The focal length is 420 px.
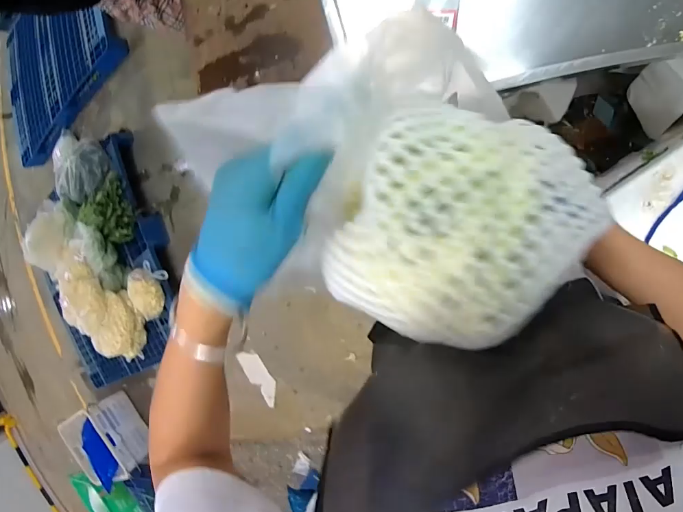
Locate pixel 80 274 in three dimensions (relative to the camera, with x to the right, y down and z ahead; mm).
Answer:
(-1191, 80, 1641)

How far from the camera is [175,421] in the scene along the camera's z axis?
1.044 feet

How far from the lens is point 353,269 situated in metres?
0.28

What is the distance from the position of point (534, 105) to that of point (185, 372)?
0.78 m

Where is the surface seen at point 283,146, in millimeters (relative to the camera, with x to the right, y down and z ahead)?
(-36, -65, 246)

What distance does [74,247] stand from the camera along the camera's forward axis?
1734 mm

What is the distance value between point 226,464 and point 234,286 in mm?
214

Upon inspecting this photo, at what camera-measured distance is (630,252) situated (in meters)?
0.33

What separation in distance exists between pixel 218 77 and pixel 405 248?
89.4 cm

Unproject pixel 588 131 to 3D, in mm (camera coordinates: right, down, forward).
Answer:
(785, -416, 1160)

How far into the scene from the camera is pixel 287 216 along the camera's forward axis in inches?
10.25

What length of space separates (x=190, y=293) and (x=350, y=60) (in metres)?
0.19

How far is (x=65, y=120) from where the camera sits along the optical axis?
198.1 cm

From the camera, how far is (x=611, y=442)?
18.4 centimetres

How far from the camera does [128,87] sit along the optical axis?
184.4 centimetres

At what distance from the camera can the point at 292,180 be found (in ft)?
0.83
